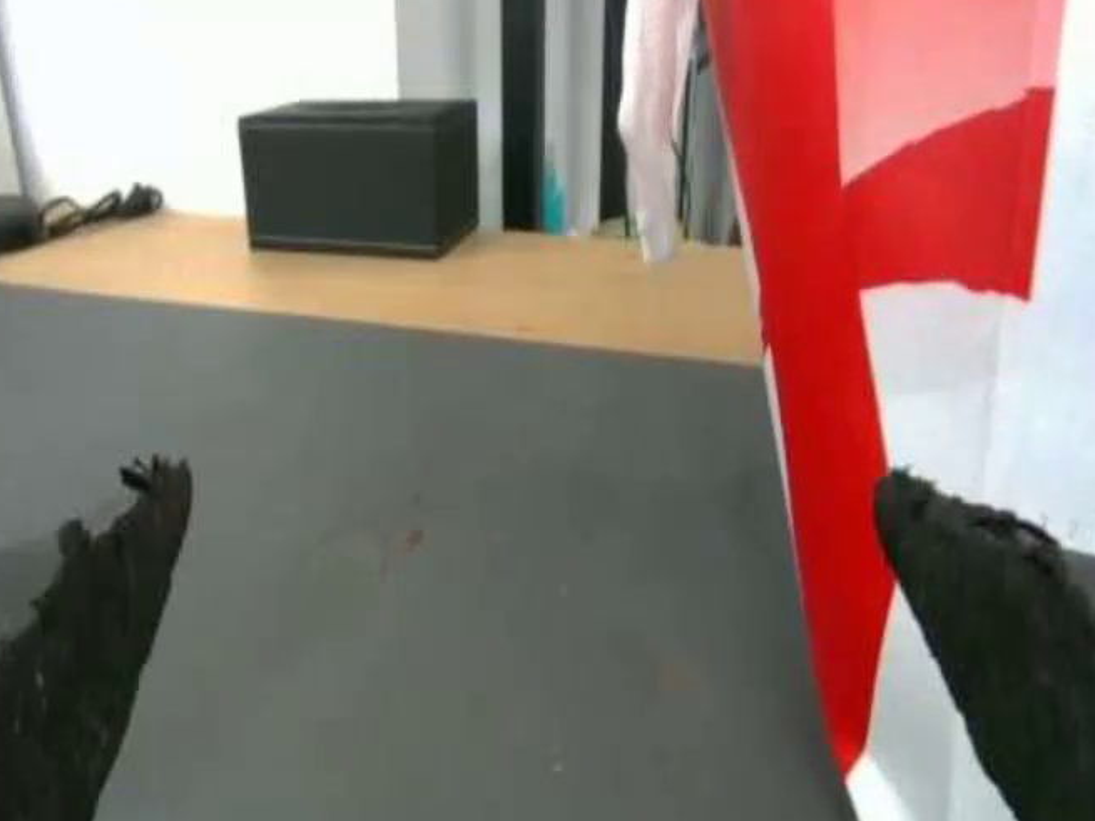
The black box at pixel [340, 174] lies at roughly 0.758 m from the camera.
